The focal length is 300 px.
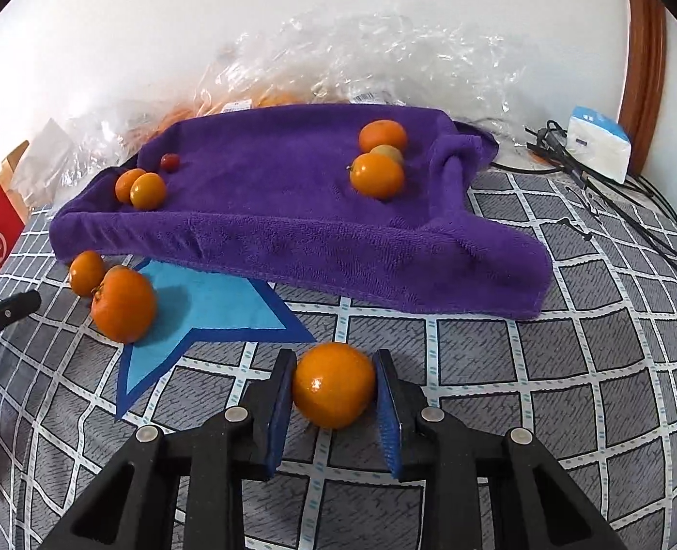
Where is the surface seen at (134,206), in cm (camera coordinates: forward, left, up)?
(21.1, 17.7, 6.1)

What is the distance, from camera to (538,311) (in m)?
0.128

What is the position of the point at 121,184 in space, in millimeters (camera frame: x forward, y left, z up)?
(222, 209, 89)

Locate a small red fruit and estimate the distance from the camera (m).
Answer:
(169, 161), 0.263 m

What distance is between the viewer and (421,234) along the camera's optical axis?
0.124m

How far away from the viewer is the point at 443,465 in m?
0.056

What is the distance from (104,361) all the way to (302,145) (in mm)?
251

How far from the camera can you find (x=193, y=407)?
113mm

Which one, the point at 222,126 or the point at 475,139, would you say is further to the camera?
the point at 222,126

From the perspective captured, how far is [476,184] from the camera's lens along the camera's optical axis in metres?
0.216

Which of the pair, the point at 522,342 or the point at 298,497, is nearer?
the point at 298,497

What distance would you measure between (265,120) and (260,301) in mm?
234

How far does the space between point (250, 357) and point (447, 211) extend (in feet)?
0.383

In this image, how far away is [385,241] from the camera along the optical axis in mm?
126

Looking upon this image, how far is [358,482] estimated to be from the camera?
0.090 meters

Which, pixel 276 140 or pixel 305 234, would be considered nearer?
pixel 305 234

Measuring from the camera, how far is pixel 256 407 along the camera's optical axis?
3.16 inches

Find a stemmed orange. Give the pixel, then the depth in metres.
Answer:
(122, 303), 0.125 metres

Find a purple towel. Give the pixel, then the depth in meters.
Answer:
[290, 205], 0.201 meters

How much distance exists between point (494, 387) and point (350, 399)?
0.065m
